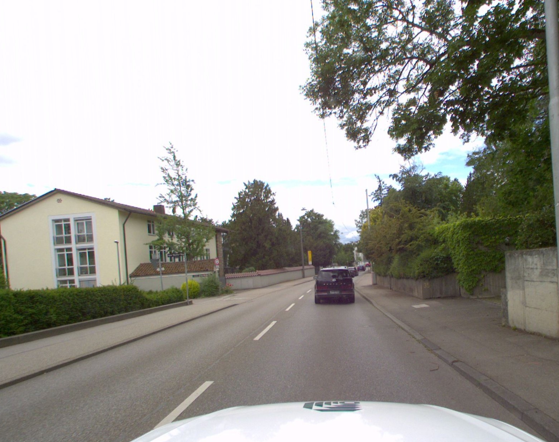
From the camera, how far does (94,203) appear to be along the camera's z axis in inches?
1393

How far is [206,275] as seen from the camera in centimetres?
3024

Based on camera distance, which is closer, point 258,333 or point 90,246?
point 258,333

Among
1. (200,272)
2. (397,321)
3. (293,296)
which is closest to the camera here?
(397,321)

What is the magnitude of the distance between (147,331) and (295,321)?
170 inches

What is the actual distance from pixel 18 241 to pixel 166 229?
13207 millimetres

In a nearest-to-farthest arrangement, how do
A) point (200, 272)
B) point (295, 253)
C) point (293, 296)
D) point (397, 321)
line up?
point (397, 321) < point (293, 296) < point (200, 272) < point (295, 253)

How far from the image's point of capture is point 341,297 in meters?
15.1

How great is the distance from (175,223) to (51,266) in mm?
11706

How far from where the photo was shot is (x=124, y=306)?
15.6 m

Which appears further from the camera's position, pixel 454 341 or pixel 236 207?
pixel 236 207

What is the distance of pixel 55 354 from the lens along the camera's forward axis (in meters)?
7.88

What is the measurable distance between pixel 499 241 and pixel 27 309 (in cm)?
1549

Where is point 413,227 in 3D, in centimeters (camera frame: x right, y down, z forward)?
(697, 32, 1728)

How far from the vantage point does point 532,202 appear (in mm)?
21379

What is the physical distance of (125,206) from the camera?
41.7 metres

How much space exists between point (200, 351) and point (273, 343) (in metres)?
1.50

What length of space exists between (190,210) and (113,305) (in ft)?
78.4

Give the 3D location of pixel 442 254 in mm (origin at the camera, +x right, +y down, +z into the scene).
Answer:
(6778, 1312, 13512)

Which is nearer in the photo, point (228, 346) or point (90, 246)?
point (228, 346)

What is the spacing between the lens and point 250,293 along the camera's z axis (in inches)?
1162

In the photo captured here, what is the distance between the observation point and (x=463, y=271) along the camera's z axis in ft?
39.8

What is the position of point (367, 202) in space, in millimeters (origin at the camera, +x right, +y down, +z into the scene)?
(7921, -1646, 30580)
